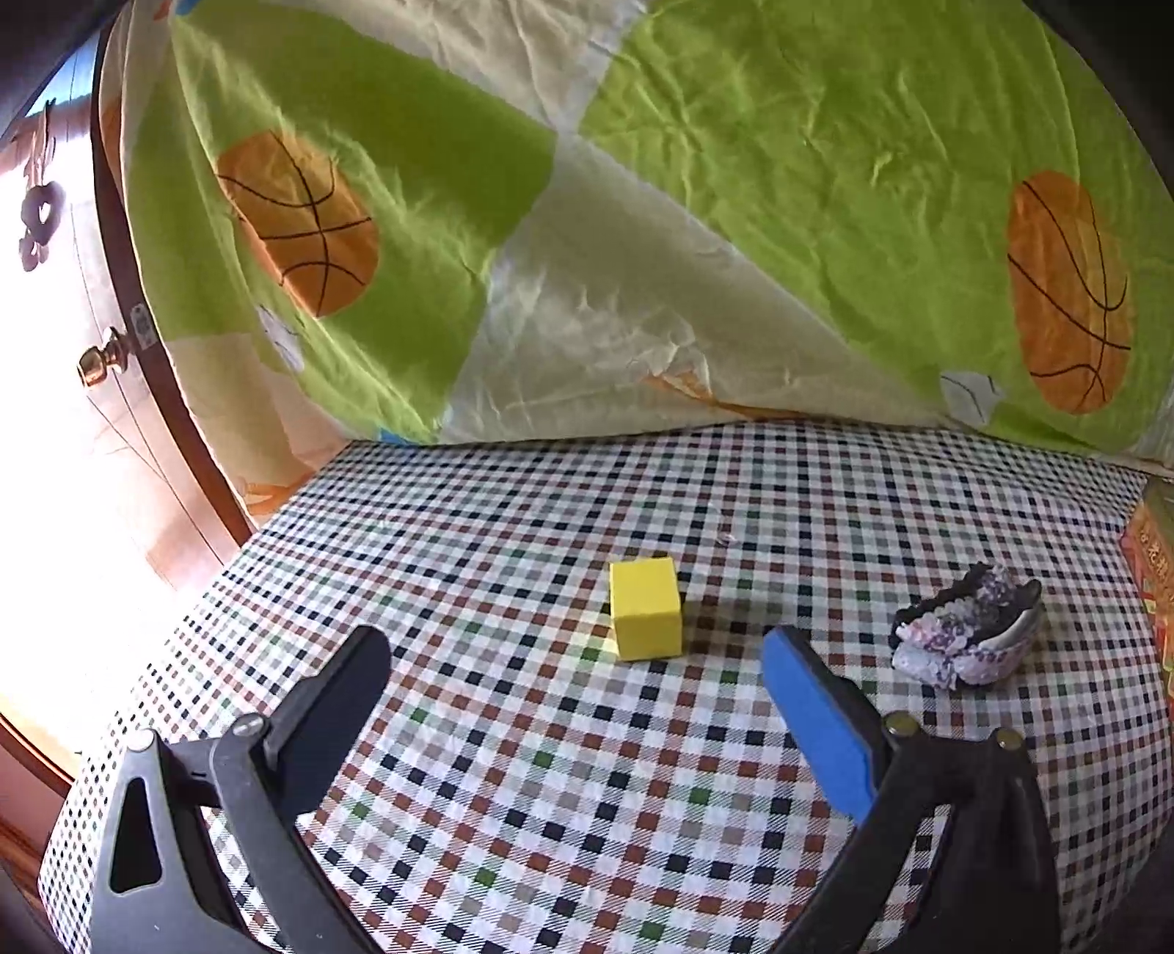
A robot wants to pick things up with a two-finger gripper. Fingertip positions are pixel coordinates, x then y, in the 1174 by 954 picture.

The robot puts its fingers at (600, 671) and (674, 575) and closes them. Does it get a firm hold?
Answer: Yes

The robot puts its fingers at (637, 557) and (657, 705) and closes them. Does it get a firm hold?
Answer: Yes

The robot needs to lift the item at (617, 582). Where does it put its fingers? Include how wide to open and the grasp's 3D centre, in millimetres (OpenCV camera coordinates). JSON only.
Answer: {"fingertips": [[588, 628], [704, 614]], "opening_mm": 46, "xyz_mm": [29, 48, 172]}

